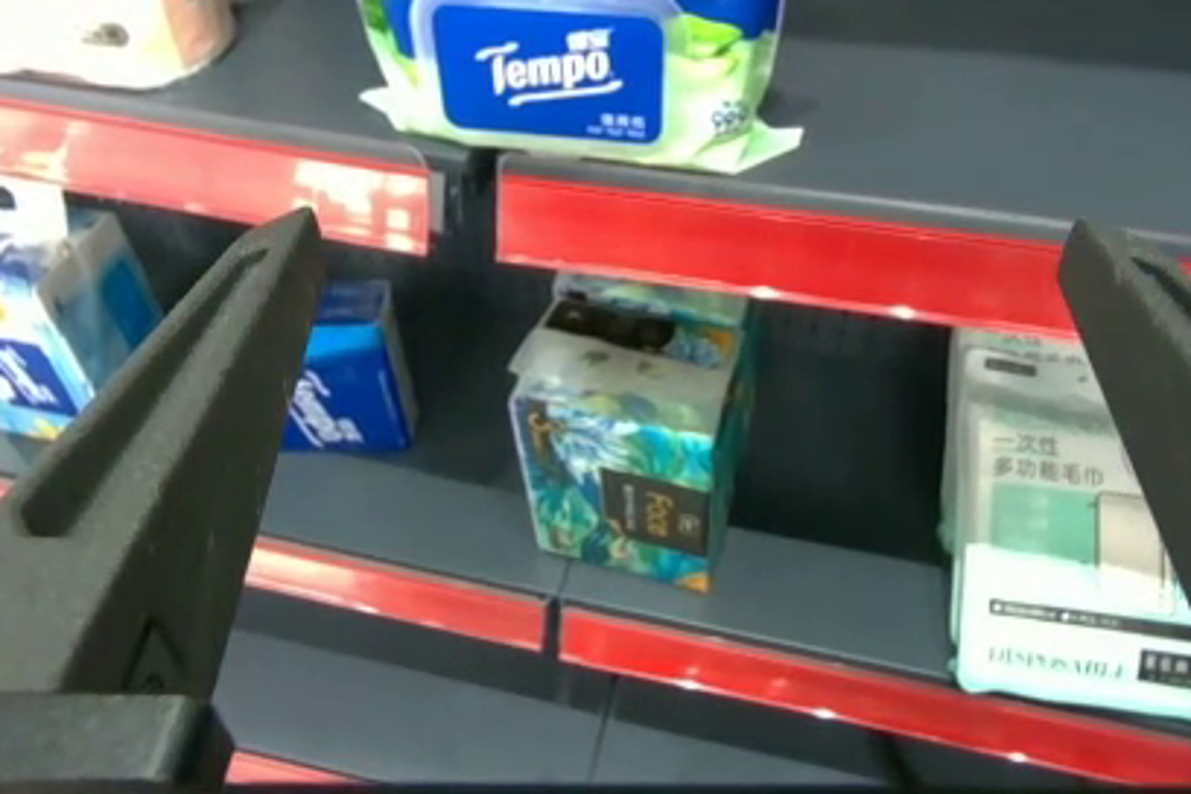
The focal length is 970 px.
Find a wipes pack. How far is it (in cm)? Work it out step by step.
Pixel: (573, 42)
Edges: (363, 15), (774, 43)
Apparent size = √((774 - 363)² + (43 - 15)²) = 412 px
Physical size ≈ 17.1 cm
Distance = focal length · physical size / apparent size = 970 · 17.1 / 412 = 40.3 cm
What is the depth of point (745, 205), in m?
0.405
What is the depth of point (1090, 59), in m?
0.483
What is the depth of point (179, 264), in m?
0.870
